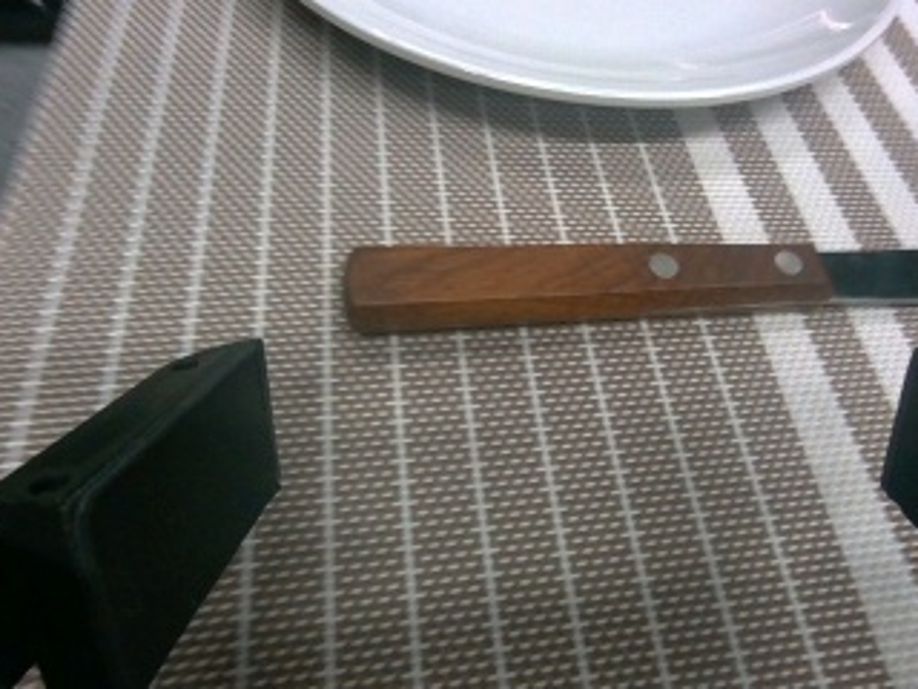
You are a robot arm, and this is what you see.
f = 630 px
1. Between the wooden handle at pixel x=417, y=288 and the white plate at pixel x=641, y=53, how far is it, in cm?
10.2
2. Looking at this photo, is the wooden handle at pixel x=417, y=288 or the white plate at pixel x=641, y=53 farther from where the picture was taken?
white plate
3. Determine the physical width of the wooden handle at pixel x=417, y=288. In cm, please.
1.6
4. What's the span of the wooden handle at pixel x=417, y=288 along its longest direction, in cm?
10.1
